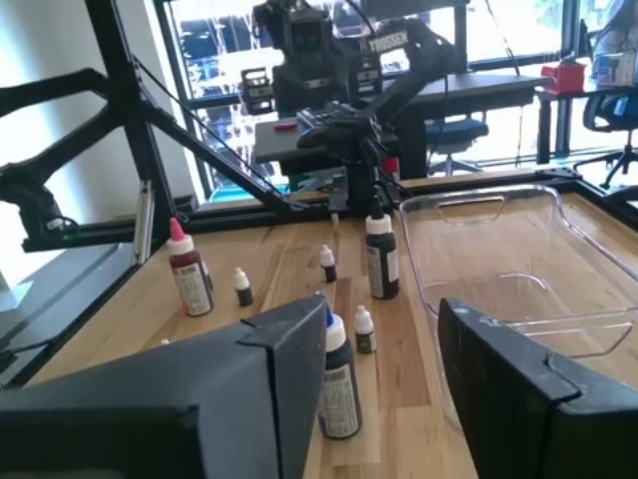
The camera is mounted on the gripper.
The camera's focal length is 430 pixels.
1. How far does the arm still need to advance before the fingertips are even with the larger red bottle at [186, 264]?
About 356 millimeters
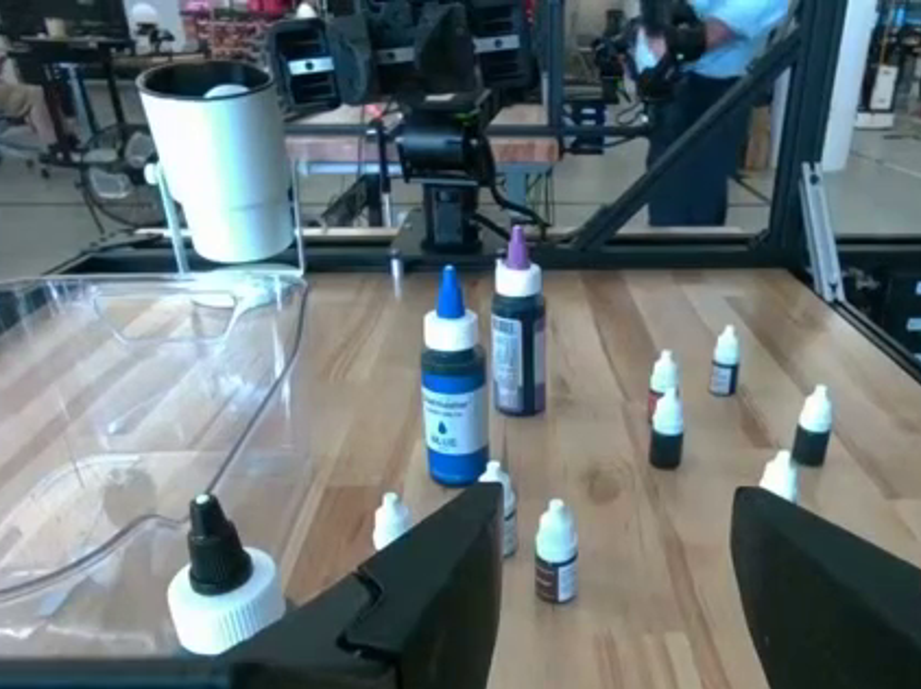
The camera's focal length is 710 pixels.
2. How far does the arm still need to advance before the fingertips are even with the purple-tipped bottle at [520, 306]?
About 332 millimeters
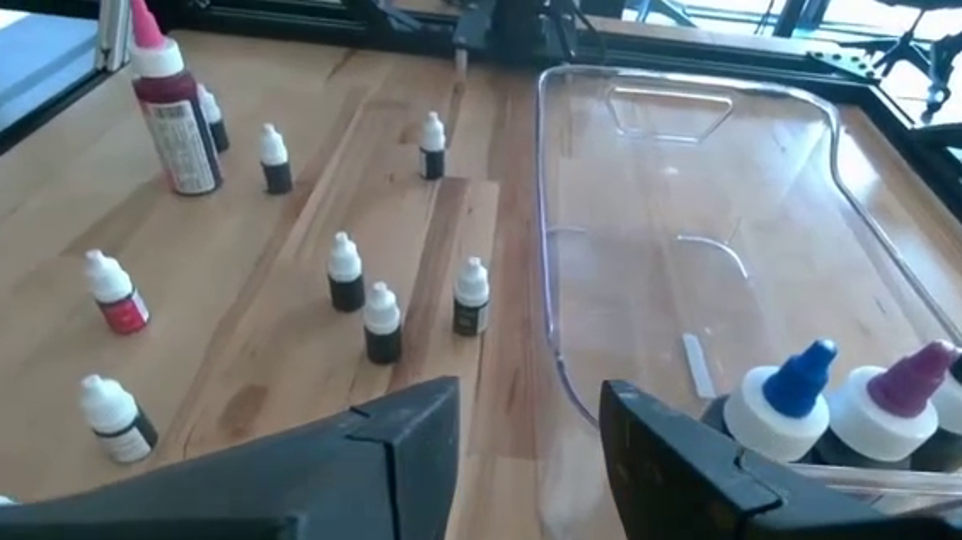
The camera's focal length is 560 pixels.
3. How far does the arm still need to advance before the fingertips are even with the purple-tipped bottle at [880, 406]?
About 54 millimeters
